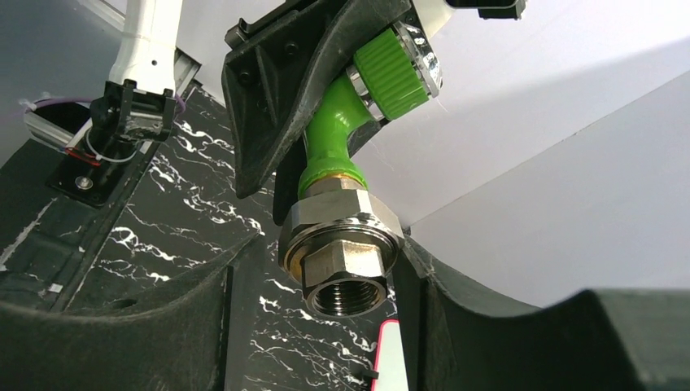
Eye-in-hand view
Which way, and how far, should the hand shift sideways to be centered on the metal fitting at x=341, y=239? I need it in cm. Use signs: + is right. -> +0.6
